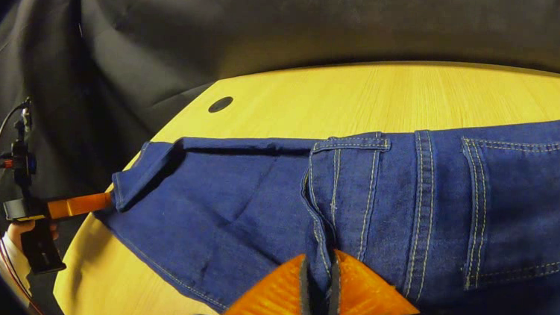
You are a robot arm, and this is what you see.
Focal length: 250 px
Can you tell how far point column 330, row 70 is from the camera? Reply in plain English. I'd estimate 39.5 cm.
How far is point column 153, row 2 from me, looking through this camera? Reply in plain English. Looks like 36.7 cm.
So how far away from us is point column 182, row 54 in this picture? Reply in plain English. Estimated at 47.4 cm.
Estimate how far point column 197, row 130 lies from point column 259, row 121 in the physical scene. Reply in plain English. Around 14.1 cm.
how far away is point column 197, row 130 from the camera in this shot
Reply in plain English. Estimated at 43.0 cm.
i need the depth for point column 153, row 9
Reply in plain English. About 38.2 cm from the camera.
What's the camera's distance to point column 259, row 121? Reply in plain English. 36.3 cm from the camera.
